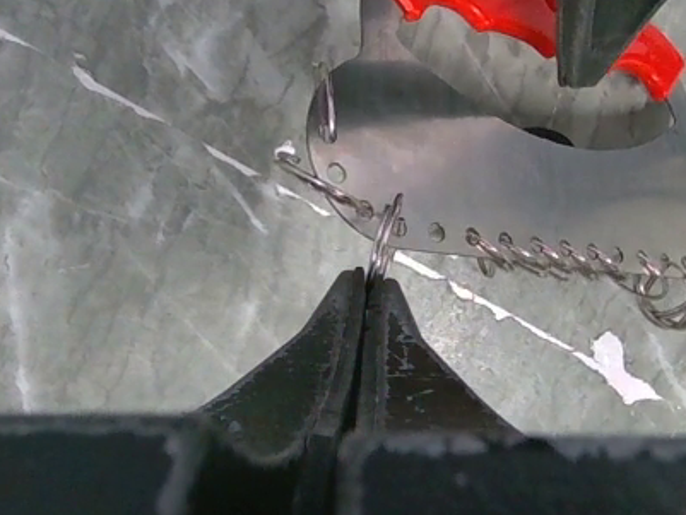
The depth of the spot at pixel (189, 177) minus the depth of the spot at pixel (488, 233) comes out to 5.2 cm.
Between the spot at pixel (31, 170) and the spot at pixel (680, 380), the one lying at greater depth is the spot at pixel (680, 380).
In camera coordinates, the spot at pixel (529, 105) has a depth of 22.5 cm.
